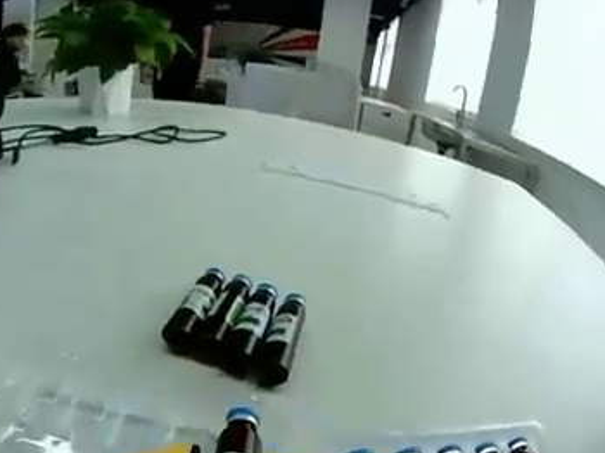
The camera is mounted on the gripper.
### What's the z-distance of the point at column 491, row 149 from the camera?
around 1656 mm

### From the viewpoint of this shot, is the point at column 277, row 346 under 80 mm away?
no

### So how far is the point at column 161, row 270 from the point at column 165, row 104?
around 918 mm

